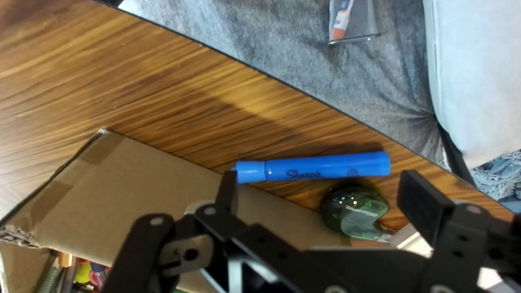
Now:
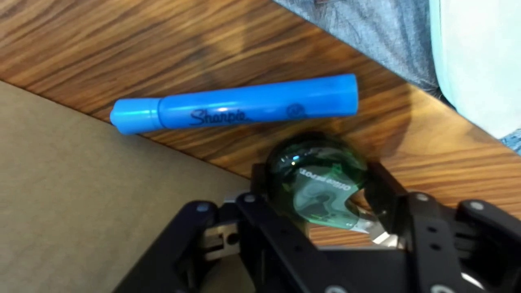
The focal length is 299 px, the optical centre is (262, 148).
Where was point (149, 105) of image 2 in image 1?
[259, 166]
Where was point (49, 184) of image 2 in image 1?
hidden
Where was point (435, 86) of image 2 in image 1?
[432, 113]
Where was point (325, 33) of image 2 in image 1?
[371, 129]
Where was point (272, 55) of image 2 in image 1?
[337, 139]
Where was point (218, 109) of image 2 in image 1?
[304, 170]
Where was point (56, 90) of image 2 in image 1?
[191, 155]
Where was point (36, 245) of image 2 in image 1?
hidden
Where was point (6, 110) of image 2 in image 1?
[168, 170]
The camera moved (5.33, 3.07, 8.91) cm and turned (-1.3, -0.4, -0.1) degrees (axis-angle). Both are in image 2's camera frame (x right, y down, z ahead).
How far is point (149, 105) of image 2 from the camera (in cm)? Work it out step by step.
Match in image 1: (259, 166)
Lens distortion: small
With the camera's turn undone = (259, 166) rotated by (1.3, 0.4, 0.1) degrees = (261, 159)
Shift in x = 261 - 149 = 112 px
Pixels from centre = 261 - 262 = -1 px
Depth = (focal length * move right - pixels from centre * move ahead) / shift = (299 * 5.33 - (-1) * 8.91) / 112 = (1593.67 - (-8.91)) / 112 = 1602.58 / 112 = 14.3 cm
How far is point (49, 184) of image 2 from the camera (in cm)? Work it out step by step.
Match in image 1: hidden, so can't triangulate
Depth by eye ~ 12.6 cm
